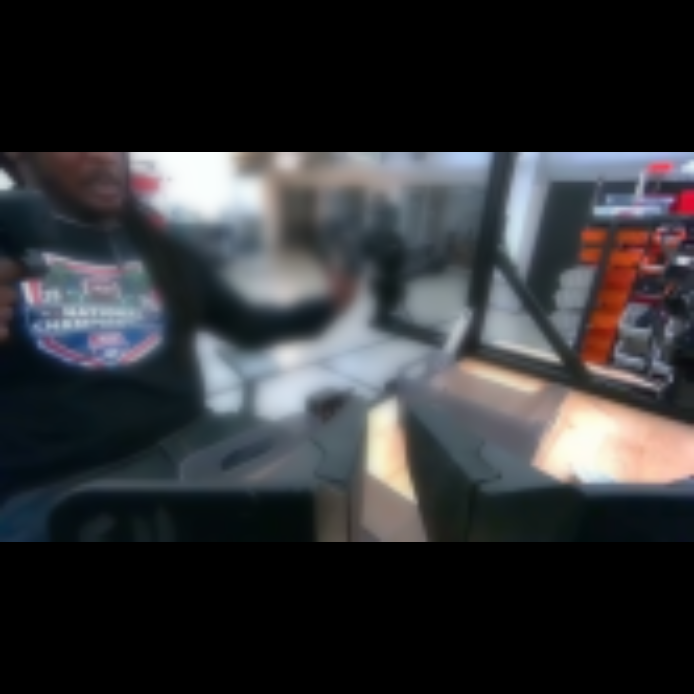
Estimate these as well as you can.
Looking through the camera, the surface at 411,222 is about 4.94 metres away.
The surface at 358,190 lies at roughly 4.94 metres from the camera.
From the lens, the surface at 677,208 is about 2.08 metres away.
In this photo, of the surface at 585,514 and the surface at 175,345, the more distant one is the surface at 175,345.
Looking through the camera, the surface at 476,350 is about 0.76 metres away.
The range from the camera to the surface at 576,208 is 3.28 metres.
